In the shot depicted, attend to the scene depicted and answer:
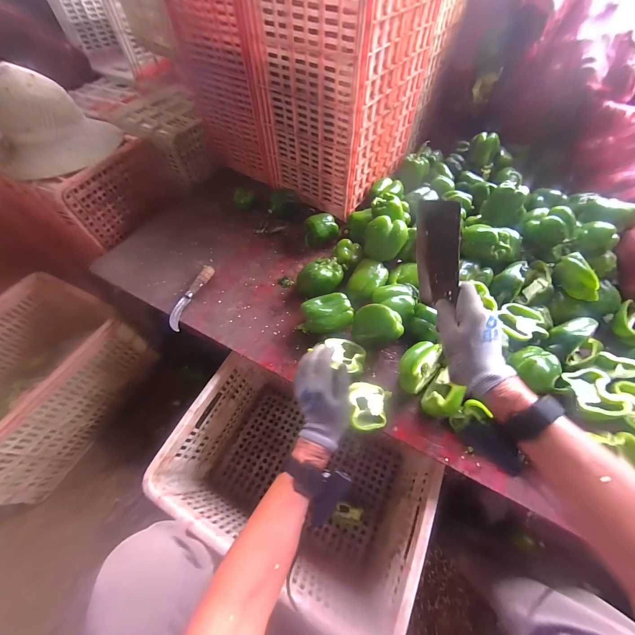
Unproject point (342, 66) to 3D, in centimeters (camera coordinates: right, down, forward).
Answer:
(5.3, -53.5, 56.8)

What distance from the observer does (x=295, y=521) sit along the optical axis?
0.352m

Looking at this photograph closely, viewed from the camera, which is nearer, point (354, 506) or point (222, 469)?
point (354, 506)

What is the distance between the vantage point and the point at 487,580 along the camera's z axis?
1.753ft

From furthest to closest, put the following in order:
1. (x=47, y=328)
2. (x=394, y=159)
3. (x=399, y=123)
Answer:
(x=47, y=328) > (x=394, y=159) > (x=399, y=123)

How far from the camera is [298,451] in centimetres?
38.8

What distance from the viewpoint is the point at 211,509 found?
61.9 centimetres

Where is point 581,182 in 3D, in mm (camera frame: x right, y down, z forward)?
(900, -462, 910)

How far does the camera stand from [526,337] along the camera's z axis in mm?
564

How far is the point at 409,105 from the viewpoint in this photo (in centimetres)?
80.8

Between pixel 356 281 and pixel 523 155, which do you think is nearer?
pixel 356 281

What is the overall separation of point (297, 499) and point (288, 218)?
758mm

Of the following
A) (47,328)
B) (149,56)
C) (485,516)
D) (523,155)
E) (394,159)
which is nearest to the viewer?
(485,516)

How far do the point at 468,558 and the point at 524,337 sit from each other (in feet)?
1.584

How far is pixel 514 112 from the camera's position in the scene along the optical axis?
98.1 centimetres

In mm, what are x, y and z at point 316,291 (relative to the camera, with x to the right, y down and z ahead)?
(-2, -63, 643)

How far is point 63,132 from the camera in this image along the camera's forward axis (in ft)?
3.125

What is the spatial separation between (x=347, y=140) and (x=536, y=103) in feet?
2.606

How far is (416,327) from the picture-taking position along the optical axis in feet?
1.992

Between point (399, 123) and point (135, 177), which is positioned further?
point (135, 177)

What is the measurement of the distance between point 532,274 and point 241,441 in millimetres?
975

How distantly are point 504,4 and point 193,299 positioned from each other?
131.6cm

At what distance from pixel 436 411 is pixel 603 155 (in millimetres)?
1033
